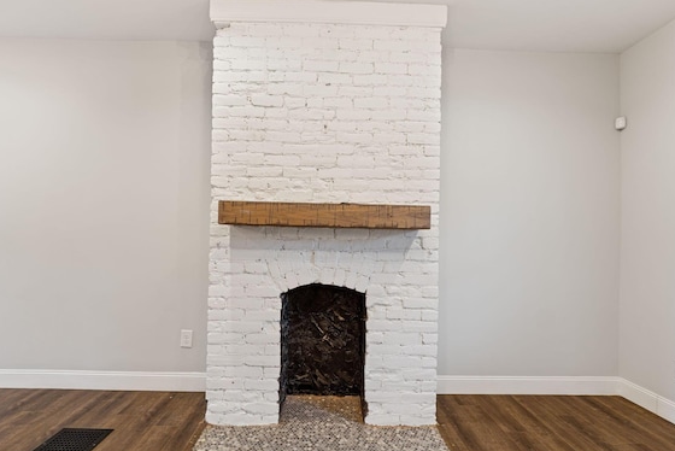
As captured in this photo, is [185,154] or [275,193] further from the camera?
[185,154]

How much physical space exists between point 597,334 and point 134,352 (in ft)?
11.4

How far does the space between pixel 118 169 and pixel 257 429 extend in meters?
2.12

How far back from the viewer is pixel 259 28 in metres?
2.75

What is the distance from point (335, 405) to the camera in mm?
2924

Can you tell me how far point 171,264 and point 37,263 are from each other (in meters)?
0.99

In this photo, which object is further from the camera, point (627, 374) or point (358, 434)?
point (627, 374)

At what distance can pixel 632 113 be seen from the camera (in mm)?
3262

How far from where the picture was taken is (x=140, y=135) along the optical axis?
3.29 m

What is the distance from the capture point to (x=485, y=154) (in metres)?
3.33

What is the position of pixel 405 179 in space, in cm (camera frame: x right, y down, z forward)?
(42, -29, 275)

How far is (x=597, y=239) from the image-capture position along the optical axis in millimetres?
3335

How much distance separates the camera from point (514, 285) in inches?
130

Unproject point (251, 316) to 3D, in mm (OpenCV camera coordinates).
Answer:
(-534, 564, 2698)

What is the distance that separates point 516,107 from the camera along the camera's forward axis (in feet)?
11.0

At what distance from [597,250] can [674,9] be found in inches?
64.2

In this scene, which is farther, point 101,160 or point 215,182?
point 101,160

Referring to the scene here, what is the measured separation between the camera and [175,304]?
326 cm

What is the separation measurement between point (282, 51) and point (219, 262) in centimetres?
136

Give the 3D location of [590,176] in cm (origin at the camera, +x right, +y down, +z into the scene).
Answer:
(191, -37, 335)

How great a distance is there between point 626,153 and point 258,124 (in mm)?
2707
